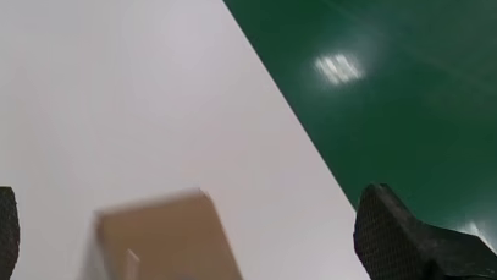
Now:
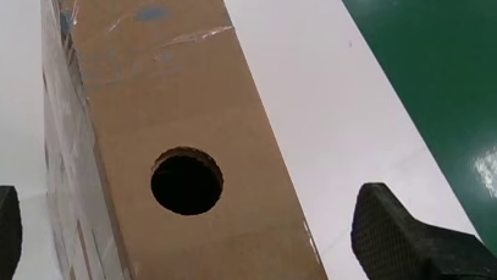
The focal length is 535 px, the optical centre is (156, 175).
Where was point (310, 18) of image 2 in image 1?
[286, 158]
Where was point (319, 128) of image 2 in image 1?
[300, 261]
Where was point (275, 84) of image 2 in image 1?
[259, 221]
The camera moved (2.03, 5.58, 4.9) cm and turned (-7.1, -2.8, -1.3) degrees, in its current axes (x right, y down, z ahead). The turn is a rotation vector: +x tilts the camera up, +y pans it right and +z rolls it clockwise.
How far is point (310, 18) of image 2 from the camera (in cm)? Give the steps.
Same point in image 1: (286, 158)
Lens distortion: small
Without the rotation = (286, 158) rotated by (7.1, 2.8, 1.3) degrees = (317, 94)
Disparity in y = 94 - 18 = 76 px
Pixels from centre = 94 - 175 = -81 px
Depth = (focal length * move down - pixels from centre * move ahead) / disparity = (535 * 5.58 - (-81) * 4.9) / 76 = (2985.3 - (-396.9)) / 76 = 3382.2 / 76 = 44.5 cm
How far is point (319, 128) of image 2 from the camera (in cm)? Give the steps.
Same point in image 1: (300, 261)
Lens distortion: small
Without the rotation = (300, 261) rotated by (7.1, 2.8, 1.3) degrees = (325, 198)
Disparity in y = 198 - 128 = 70 px
Pixels from centre = 198 - 175 = 23 px
Depth = (focal length * move down - pixels from centre * move ahead) / disparity = (535 * 5.58 - 23 * 4.9) / 70 = (2985.3 - 112.7) / 70 = 2872.6 / 70 = 41.0 cm
